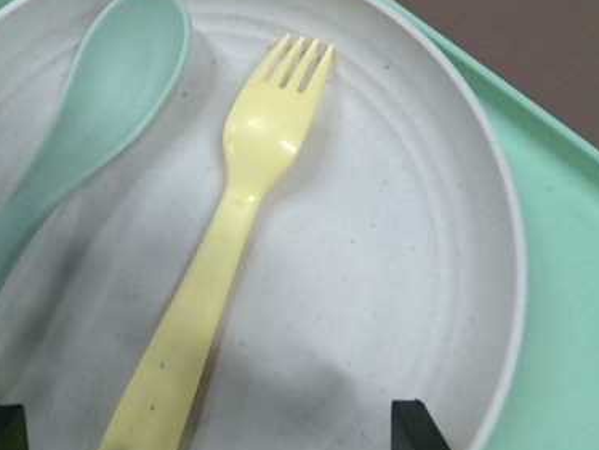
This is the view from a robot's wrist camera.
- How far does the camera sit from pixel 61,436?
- ~186 millimetres
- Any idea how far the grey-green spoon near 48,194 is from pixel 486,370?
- ~136 millimetres
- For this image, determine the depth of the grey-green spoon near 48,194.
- ~181 millimetres
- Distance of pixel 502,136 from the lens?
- ~208 millimetres
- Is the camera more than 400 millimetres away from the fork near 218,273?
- nope
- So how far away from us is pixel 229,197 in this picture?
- ~195 millimetres
